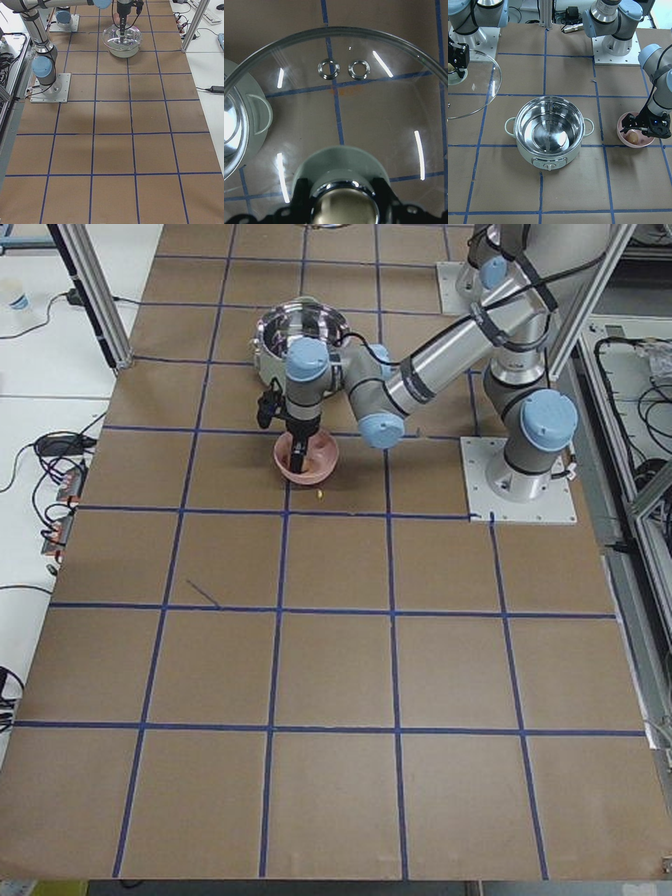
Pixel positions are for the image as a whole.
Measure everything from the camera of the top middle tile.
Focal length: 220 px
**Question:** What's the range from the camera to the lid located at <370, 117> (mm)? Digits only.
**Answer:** 490

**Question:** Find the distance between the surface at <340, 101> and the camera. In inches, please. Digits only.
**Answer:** 19.0

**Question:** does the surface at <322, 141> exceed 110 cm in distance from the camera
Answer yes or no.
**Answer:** No

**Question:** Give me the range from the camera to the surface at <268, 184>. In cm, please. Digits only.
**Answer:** 50.8

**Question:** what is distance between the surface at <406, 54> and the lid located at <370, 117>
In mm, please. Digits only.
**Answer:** 313

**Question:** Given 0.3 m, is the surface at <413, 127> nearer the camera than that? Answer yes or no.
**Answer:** No

